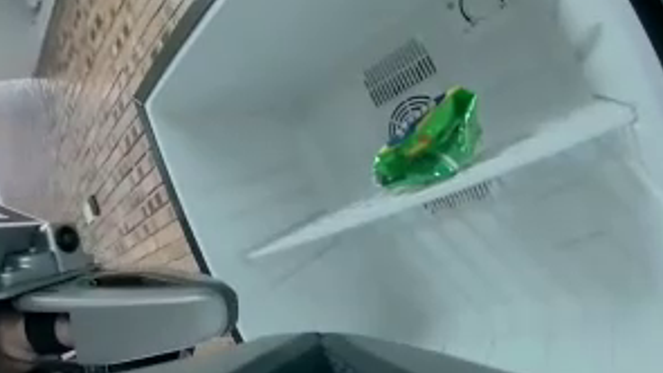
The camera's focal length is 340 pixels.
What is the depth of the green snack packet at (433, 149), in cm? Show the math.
True size ~ 8.2 cm
Edge pixels: (391, 187), (477, 111)
Size in pixels = sqrt((477 - 391)**2 + (187 - 111)**2) = 115 px
Distance from the camera = focal length * true size / size in pixels = 340 * 8.2 / 115 = 24.2 cm
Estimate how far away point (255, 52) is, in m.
0.319
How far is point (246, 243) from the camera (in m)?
0.361
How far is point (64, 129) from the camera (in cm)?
153.2
